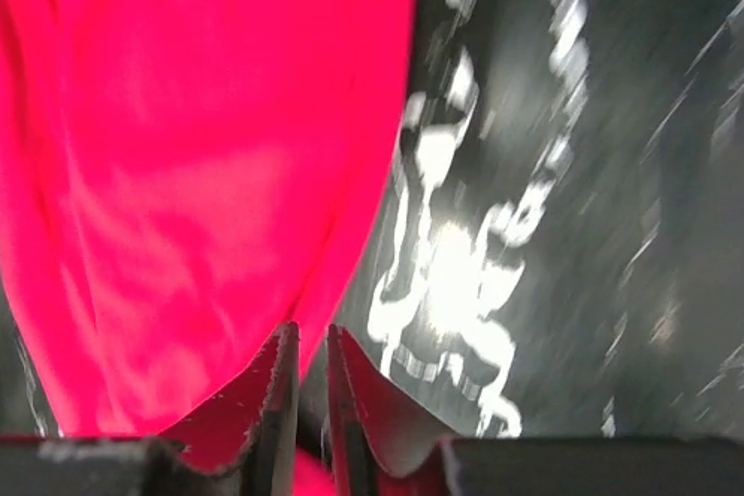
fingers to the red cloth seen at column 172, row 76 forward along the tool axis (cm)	12.5
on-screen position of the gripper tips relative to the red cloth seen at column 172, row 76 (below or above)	below
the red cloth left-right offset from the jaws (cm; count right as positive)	-5.5
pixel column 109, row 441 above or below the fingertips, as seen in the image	below
